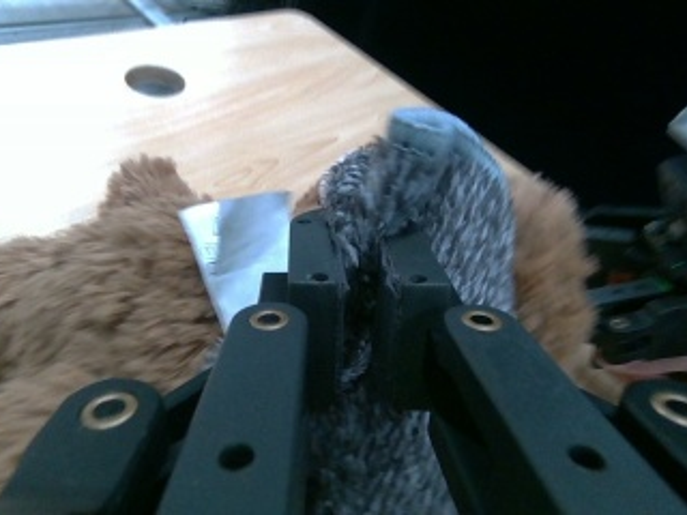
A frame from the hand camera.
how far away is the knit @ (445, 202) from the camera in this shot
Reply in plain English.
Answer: From the lens, the knit @ (445, 202) is about 4.3 inches away.
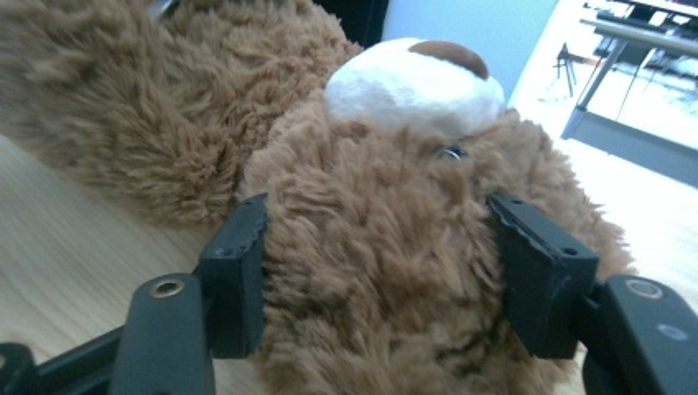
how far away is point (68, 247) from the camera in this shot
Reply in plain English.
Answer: From the lens, point (68, 247) is about 6.3 inches away.
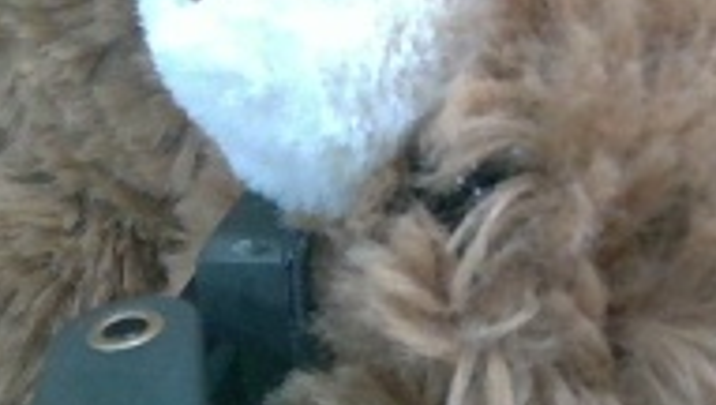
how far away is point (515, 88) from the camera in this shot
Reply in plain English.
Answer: From the lens, point (515, 88) is about 2.6 inches away.
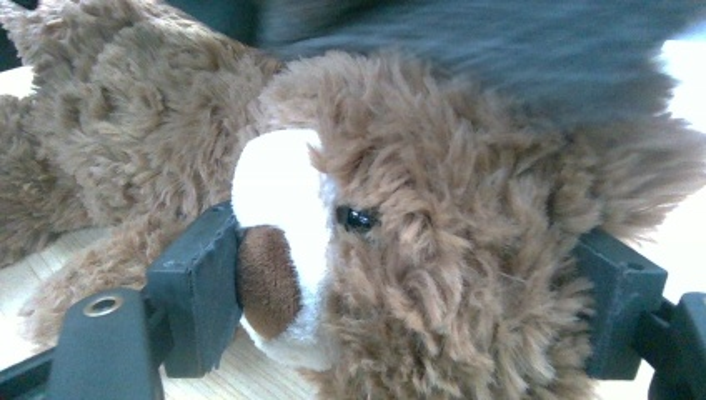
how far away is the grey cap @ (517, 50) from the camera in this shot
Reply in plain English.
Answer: From the lens, the grey cap @ (517, 50) is about 2.8 inches away.
